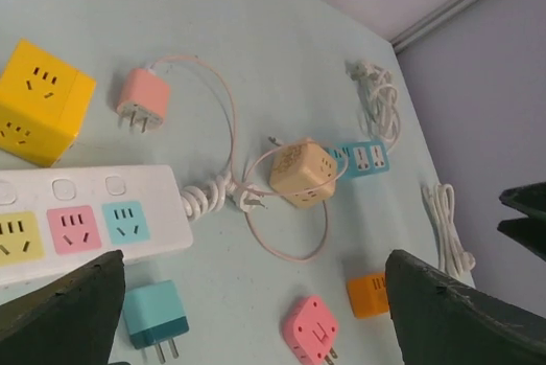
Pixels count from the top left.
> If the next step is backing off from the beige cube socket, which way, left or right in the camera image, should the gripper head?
left
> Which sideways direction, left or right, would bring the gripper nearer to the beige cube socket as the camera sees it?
right
